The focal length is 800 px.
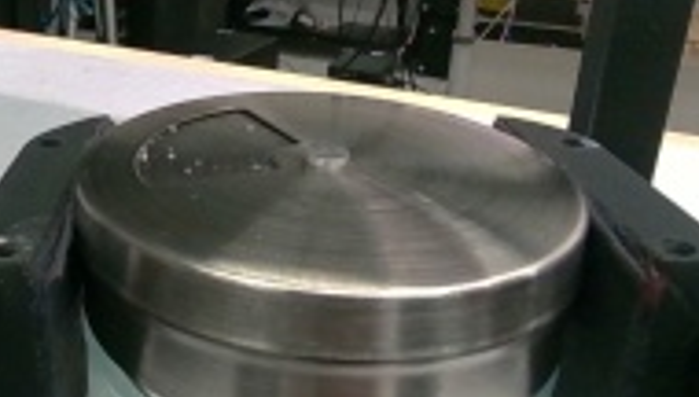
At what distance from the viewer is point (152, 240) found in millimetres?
70

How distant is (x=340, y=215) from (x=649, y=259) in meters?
0.028

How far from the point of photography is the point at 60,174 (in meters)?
0.085

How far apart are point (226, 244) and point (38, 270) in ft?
0.055

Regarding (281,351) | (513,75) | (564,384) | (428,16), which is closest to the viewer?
(281,351)

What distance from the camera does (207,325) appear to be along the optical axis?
0.223 ft

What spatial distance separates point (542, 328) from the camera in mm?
77

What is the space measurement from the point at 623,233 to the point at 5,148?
30.4 centimetres

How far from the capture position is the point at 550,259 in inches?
2.96

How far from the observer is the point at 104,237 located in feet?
0.238

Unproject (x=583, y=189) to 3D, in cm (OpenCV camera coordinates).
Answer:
(2.5, -0.1, 9.1)

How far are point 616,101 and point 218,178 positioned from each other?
88 millimetres

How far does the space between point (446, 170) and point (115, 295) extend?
3.8 cm

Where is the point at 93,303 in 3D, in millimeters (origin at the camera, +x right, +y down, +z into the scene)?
(-25, 10, 77)

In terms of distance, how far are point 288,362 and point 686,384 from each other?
0.037 metres

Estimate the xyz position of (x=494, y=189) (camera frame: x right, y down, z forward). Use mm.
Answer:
(15, -1, 87)

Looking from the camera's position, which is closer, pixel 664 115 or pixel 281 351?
pixel 281 351

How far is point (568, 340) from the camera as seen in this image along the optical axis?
9.0 cm

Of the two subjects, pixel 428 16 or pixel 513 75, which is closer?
pixel 513 75

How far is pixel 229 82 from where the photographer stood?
17.79 inches

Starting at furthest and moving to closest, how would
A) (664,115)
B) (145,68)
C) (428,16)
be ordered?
(428,16), (145,68), (664,115)

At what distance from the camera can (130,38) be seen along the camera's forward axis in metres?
2.453

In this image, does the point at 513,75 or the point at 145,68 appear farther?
the point at 513,75
